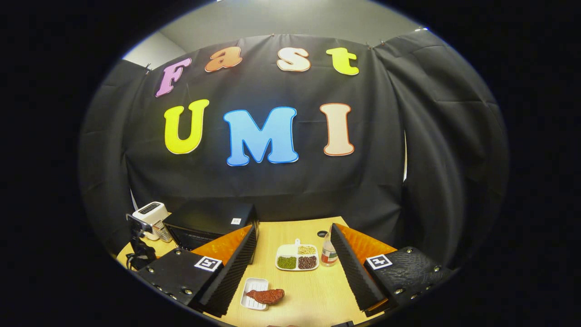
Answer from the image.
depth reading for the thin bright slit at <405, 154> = 64.0 cm
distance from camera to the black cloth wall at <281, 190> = 70.6 cm
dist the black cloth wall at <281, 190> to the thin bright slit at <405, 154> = 73.5 cm
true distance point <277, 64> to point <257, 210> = 89.1 cm
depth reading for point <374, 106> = 65.8 cm
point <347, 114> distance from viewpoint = 67.5 cm
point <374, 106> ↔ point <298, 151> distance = 53.0 cm
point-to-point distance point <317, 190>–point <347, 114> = 48.1 cm
